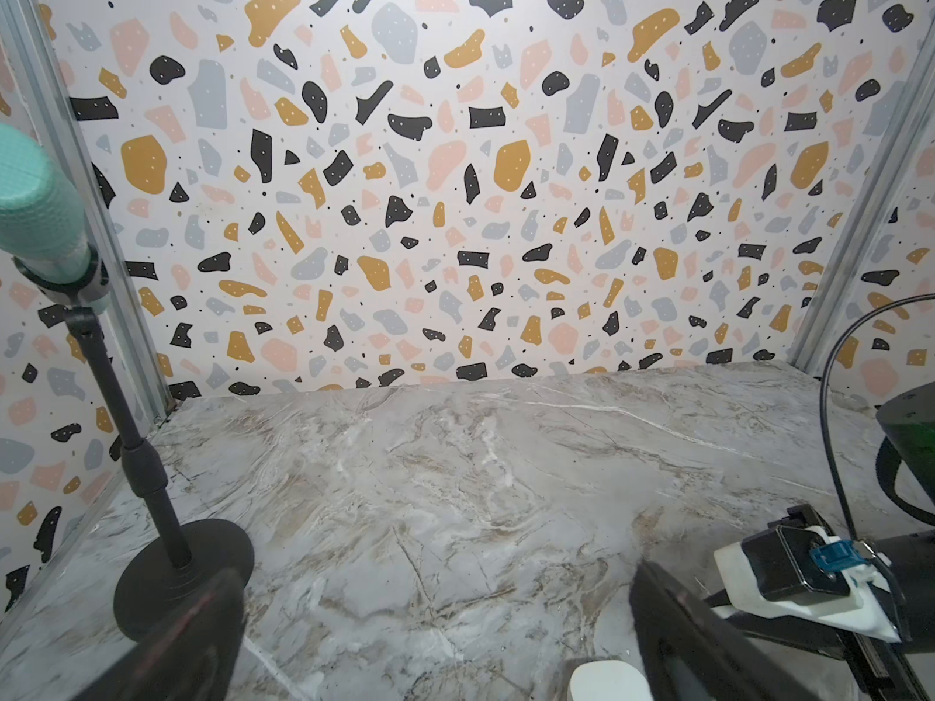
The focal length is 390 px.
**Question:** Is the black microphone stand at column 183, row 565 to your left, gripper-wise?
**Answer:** Yes.

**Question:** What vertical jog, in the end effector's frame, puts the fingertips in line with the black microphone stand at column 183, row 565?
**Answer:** Down: 228 mm.

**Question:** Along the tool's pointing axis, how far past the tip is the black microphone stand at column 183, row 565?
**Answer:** 192 mm.

